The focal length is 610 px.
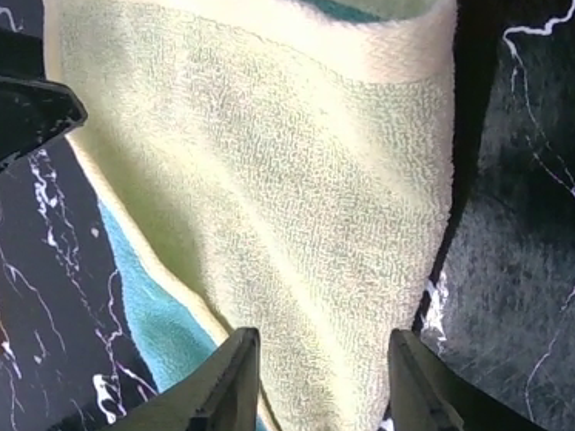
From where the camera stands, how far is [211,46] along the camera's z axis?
19.7 cm

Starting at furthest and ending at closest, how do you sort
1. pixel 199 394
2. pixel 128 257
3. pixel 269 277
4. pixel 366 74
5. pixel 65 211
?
pixel 65 211
pixel 128 257
pixel 269 277
pixel 366 74
pixel 199 394

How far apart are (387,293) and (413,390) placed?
0.082 metres

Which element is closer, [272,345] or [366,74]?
[366,74]

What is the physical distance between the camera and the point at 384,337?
0.626 feet

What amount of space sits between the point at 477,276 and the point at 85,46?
162 mm

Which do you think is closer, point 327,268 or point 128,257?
point 327,268

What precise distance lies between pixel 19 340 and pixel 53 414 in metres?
0.052

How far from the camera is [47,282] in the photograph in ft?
1.055

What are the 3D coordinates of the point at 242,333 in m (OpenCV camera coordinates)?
(-0.010, 0.028, 0.140)

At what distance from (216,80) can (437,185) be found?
3.17 inches

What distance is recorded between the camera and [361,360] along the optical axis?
0.651 feet

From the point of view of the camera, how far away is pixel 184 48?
20.5cm

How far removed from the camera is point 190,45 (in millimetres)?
202

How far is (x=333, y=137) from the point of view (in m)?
0.176

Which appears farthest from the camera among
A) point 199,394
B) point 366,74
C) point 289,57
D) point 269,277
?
point 269,277

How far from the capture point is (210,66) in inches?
7.86

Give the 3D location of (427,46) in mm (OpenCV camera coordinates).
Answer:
(33, -40, 143)

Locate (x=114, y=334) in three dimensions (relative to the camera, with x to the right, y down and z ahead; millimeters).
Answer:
(-86, 60, 302)

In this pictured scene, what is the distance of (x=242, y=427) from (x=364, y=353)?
8.8 centimetres

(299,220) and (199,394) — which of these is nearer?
(199,394)

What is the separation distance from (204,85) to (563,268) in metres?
0.125

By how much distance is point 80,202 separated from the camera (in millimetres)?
279
